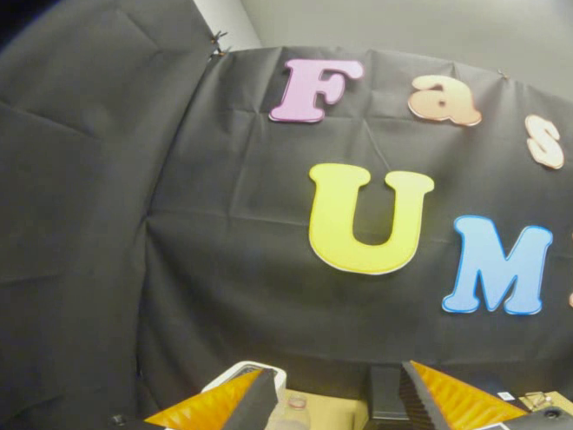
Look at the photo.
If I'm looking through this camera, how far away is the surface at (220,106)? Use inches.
Around 37.8 inches.
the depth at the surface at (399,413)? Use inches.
Around 13.0 inches.
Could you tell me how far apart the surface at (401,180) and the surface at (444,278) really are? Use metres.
Around 0.346 metres.
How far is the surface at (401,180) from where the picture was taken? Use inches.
Around 29.7 inches.
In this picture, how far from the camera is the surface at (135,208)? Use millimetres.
Around 734 millimetres.
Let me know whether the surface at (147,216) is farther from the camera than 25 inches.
Yes.
